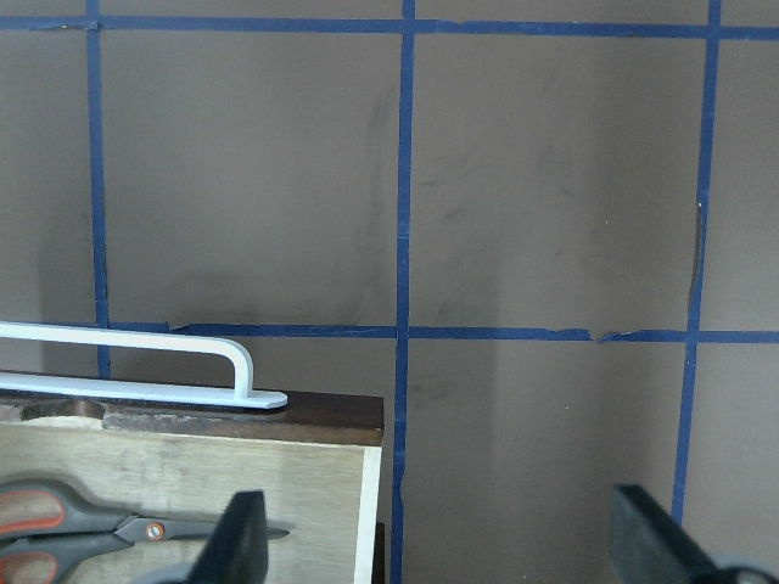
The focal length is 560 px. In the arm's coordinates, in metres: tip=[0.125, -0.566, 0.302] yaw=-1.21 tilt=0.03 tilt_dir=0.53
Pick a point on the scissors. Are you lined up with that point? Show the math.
Scissors: at (74, 531)
Spot straight below the gripper: (410, 340)
Error right in the image ~ -0.208 m
Error up in the image ~ -0.093 m
Image right, in the arm's axes = (cos(yaw), sin(yaw)) = (cos(-1.21), sin(-1.21)) = (0.353, -0.936)
Image up, in the arm's axes = (-sin(yaw), cos(yaw)) = (0.936, 0.353)
Move = error right * image right + error up * image up = -0.208 * (0.353, -0.936) + (-0.093) * (0.936, 0.353) = (-0.160, 0.162) m
Goal = tip + move = (0.125, -0.566) + (-0.160, 0.162) = (-0.035, -0.404) m
Length of the move = sqrt((-0.160)**2 + 0.162**2) = 0.228 m
Lined up (within 0.02 m)? 0.228 >= 0.02, so no
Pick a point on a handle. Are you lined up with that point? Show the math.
Handle: at (146, 340)
Spot straight below the gripper: (410, 340)
Error right in the image ~ -0.146 m
Error up in the image ~ 0.026 m
Image right, in the arm's axes = (cos(yaw), sin(yaw)) = (cos(-1.21), sin(-1.21)) = (0.353, -0.936)
Image up, in the arm's axes = (-sin(yaw), cos(yaw)) = (0.936, 0.353)
Move = error right * image right + error up * image up = -0.146 * (0.353, -0.936) + 0.026 * (0.936, 0.353) = (-0.027, 0.146) m
Goal = tip + move = (0.125, -0.566) + (-0.027, 0.146) = (0.098, -0.420) m
Length of the move = sqrt((-0.027)**2 + 0.146**2) = 0.148 m
Lined up (within 0.02 m)? 0.148 >= 0.02, so no
